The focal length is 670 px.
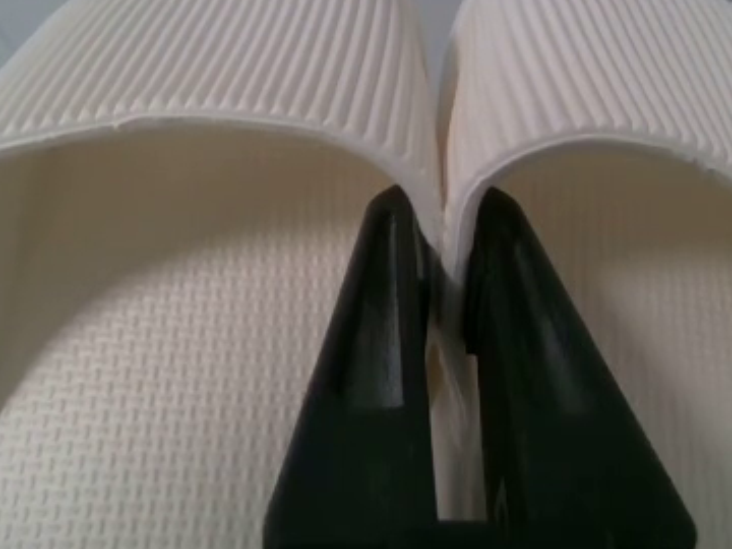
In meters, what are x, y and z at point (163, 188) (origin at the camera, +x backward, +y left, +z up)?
(-0.166, 0.051, 0.022)

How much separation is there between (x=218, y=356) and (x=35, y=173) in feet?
0.212

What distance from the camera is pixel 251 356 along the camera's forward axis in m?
0.142

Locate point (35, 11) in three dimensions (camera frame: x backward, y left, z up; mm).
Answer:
(-993, 502, 400)

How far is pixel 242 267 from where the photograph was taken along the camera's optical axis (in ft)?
0.532

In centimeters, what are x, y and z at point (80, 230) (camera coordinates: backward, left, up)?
(-16.5, 7.0, 1.1)

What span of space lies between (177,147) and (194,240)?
24 mm

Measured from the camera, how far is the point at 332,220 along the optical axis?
0.165 m

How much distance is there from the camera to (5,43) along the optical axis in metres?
0.997

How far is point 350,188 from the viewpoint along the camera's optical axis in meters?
0.162

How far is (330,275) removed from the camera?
15.9 centimetres

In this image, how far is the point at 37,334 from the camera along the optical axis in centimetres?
15.2

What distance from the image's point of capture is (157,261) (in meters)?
0.164

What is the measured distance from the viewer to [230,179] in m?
0.167
